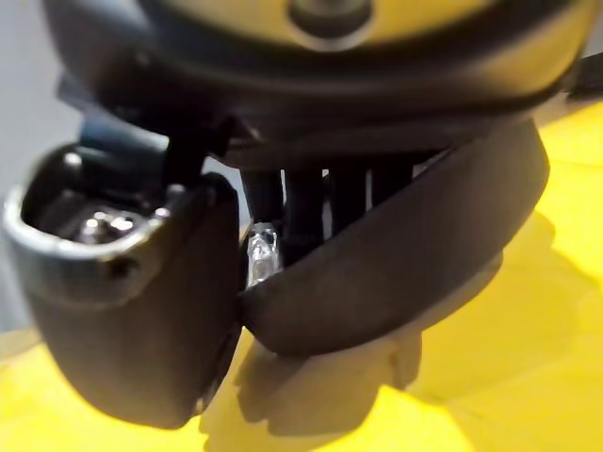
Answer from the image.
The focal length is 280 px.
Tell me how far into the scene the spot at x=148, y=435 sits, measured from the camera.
10.4 centimetres
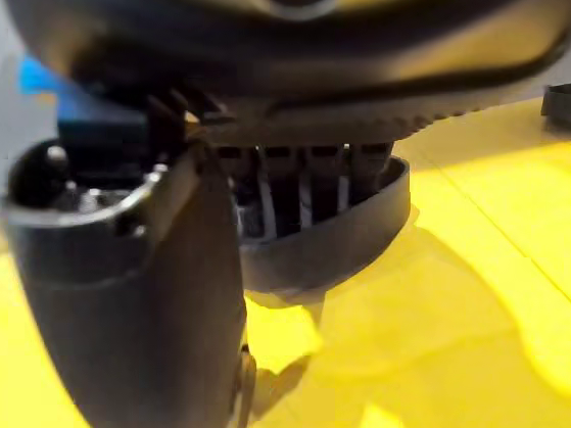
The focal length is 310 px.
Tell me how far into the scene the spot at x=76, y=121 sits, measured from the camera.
4.8 centimetres
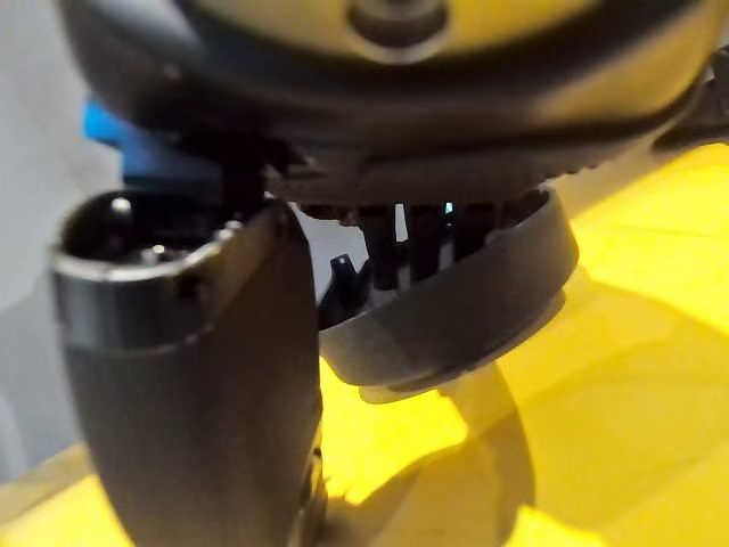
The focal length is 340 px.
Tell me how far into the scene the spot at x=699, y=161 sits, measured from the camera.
23.1 centimetres
